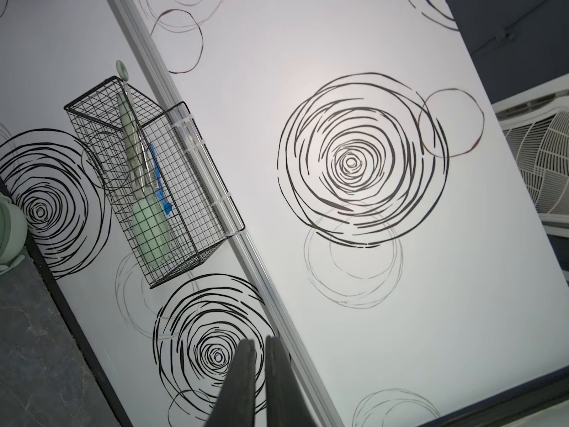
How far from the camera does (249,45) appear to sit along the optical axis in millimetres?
472

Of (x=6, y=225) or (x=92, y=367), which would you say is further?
(x=92, y=367)

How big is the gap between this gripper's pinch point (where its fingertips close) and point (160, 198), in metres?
0.327

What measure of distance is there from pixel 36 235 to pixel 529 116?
2.374 metres

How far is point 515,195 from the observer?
49.9cm

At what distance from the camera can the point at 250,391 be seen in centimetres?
7.2

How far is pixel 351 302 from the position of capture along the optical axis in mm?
515

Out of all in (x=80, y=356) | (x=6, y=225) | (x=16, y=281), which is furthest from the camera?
(x=80, y=356)

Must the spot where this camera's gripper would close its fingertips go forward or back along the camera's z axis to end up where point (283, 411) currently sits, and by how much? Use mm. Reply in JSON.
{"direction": "back", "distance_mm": 34}

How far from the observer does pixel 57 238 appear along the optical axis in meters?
0.491

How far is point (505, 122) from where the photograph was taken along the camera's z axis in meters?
1.744

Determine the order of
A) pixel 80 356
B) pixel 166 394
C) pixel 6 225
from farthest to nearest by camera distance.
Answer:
1. pixel 166 394
2. pixel 80 356
3. pixel 6 225

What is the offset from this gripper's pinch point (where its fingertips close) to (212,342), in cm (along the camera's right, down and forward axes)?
(-15.2, 22.0, 42.9)

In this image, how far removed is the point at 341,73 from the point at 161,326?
24.87 inches

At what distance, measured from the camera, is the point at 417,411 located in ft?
1.764

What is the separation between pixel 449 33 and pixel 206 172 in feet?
1.673

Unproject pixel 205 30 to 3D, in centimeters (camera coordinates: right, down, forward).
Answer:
(-16.2, -34.9, 47.0)

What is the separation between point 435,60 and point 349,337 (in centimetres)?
53.2

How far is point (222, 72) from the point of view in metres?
0.476

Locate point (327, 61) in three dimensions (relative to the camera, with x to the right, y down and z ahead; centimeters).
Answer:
(8.1, -27.6, 47.4)

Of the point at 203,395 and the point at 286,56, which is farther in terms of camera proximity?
the point at 203,395

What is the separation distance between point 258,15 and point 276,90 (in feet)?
0.459

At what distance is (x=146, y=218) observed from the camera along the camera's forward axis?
1.030 feet

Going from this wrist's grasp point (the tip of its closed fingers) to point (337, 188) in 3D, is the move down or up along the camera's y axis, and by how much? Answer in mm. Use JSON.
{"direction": "up", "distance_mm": 97}

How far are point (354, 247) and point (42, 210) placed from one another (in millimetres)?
694

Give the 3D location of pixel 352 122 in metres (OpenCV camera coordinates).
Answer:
(0.130, -0.166, 0.484)
